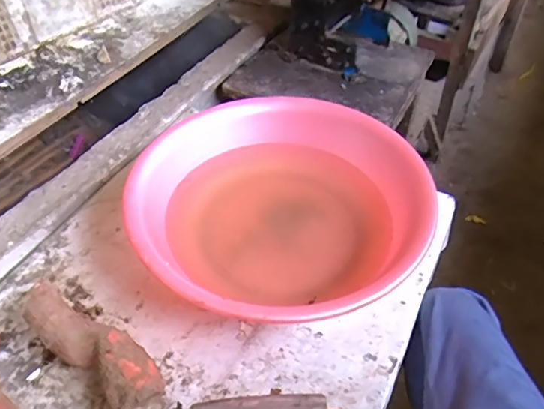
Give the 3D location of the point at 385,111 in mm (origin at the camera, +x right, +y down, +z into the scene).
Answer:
(221, -181, 930)

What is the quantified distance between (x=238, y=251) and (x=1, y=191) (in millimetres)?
1234

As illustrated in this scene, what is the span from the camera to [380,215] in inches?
28.02

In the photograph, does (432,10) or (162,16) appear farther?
(432,10)

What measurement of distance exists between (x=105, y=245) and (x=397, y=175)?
451 mm

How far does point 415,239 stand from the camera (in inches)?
23.70

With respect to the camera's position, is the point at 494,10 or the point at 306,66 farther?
the point at 494,10

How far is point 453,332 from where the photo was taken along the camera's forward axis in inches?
24.84

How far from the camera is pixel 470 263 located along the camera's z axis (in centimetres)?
142.6

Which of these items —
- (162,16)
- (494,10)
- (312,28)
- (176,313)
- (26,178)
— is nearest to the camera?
(176,313)

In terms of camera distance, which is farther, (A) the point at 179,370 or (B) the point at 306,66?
(B) the point at 306,66

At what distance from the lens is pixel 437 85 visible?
1.417m

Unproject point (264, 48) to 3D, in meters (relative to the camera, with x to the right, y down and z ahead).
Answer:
(-0.016, -0.359, 1.106)

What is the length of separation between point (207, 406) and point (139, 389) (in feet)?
0.272

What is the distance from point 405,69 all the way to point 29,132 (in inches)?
30.10

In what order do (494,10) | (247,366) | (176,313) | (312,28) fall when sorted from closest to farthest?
(247,366) → (176,313) → (312,28) → (494,10)

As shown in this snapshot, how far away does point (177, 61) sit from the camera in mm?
1393

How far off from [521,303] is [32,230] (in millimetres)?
1222

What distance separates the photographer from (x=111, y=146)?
34.37 inches

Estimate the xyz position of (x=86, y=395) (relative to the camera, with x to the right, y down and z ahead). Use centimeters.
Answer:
(-22.1, 22.8, 57.4)

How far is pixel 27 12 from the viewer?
40.18 inches

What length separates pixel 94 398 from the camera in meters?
0.572

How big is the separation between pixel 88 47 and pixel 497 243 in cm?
124.5
